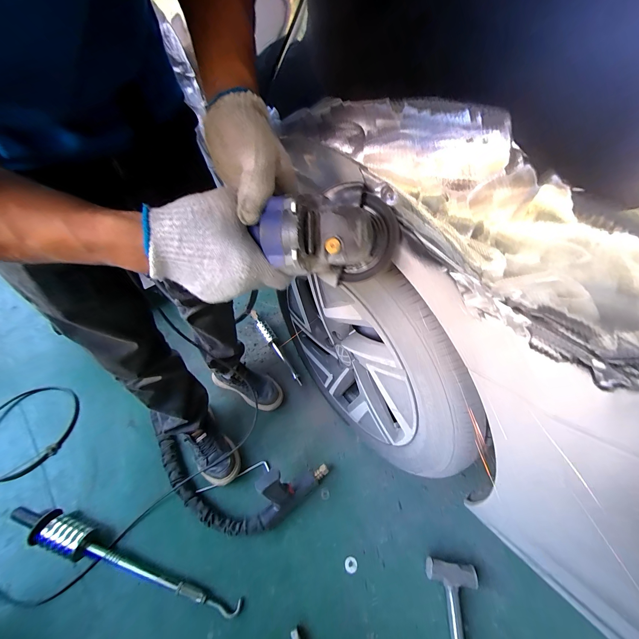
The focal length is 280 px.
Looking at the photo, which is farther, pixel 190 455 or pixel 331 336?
pixel 190 455

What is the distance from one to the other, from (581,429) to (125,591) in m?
0.949

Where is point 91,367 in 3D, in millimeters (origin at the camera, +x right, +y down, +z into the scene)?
(-893, 186, 1087)

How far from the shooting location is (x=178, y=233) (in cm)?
22.8

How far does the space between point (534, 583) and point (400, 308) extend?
0.762m

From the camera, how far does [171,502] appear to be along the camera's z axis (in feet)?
2.507

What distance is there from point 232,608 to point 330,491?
31.7cm

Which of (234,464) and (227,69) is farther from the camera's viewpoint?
(234,464)

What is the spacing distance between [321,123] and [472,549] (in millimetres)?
962

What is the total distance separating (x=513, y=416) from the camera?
27.7 centimetres

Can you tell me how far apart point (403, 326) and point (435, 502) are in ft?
2.083

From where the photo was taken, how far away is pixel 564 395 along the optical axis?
9.28 inches

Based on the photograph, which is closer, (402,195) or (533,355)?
(533,355)

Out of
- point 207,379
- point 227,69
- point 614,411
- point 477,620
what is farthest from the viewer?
point 207,379

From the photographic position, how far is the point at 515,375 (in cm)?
26.0

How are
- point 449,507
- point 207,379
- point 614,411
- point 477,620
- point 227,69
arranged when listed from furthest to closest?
point 207,379 > point 449,507 > point 477,620 > point 227,69 > point 614,411

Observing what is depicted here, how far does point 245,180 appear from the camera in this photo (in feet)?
0.779

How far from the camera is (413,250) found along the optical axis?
0.296m

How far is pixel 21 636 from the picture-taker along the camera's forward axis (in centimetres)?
61.9

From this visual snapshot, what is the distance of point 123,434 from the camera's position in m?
0.879

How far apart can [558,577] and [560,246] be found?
19.94 inches

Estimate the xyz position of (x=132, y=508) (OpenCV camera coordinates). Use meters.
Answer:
(-0.499, 0.505, 0.741)

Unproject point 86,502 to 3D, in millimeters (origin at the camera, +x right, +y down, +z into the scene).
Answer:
(-611, 481, 728)
